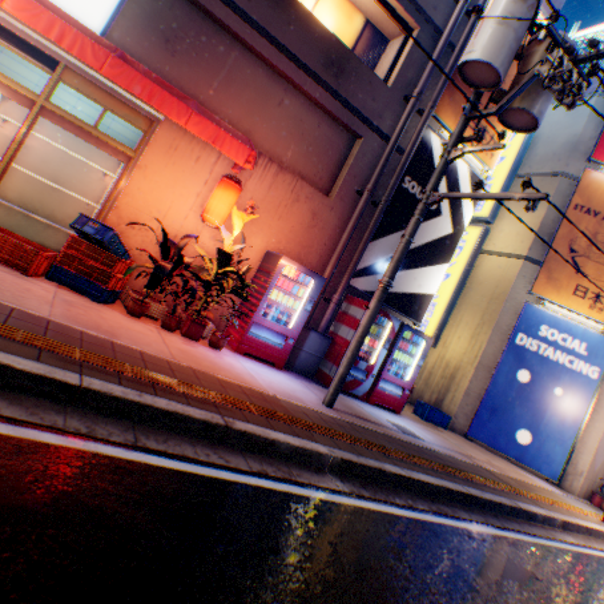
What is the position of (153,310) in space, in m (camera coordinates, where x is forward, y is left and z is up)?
(7.58, 2.53, -0.12)

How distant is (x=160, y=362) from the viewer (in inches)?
210

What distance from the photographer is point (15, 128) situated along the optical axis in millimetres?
8281

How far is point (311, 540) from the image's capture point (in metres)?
3.44

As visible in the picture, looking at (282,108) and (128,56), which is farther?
(282,108)

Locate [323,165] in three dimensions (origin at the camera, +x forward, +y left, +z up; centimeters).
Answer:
(944, -52, 311)

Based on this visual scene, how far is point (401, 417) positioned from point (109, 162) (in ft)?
28.7

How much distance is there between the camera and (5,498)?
2.44m

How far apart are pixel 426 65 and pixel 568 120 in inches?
272

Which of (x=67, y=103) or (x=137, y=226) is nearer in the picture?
(x=137, y=226)

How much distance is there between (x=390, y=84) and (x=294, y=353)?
6536mm

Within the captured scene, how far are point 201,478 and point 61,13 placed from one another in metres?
7.05

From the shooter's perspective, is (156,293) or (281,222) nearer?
(156,293)

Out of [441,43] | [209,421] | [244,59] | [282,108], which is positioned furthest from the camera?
[441,43]

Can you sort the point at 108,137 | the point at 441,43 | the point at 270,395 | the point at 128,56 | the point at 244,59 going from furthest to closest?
the point at 441,43, the point at 244,59, the point at 108,137, the point at 128,56, the point at 270,395

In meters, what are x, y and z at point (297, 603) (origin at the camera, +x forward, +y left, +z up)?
(2.68, 0.02, -1.78)

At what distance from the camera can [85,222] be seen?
6.60 meters

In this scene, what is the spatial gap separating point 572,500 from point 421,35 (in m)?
12.0

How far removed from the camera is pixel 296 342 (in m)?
9.30

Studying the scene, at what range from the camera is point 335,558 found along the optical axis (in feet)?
11.0

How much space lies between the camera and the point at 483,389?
1257 centimetres

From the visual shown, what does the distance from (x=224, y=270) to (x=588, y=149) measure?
12361 millimetres

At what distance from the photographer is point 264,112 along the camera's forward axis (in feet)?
28.2
